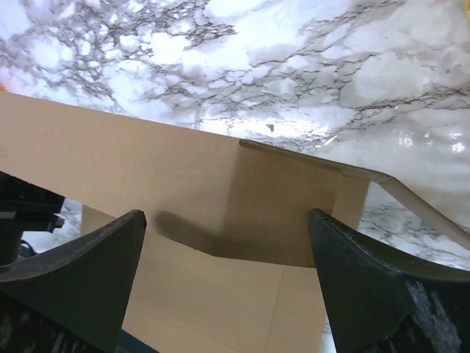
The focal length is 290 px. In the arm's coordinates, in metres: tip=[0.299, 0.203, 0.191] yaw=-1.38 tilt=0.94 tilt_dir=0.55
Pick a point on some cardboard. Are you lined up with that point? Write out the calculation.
Cardboard: at (224, 196)
Spot straight below the gripper: (225, 216)
Error right in the image ≈ 0.000 m
Error up in the image ≈ 0.010 m
Image right, in the arm's axes = (cos(yaw), sin(yaw)) = (cos(-1.38), sin(-1.38)) = (0.190, -0.982)
Image up, in the arm's axes = (-sin(yaw), cos(yaw)) = (0.982, 0.190)
Move = error right × image right + error up × image up = 0.000 × (0.190, -0.982) + 0.010 × (0.982, 0.190) = (0.010, 0.002) m
Target = tip + move = (0.299, 0.203) + (0.010, 0.002) = (0.309, 0.205) m
Length of the move = √(0.010² + 0.002²) = 0.010 m
Lined up (within 0.02 m)? 0.010 < 0.02, so yes
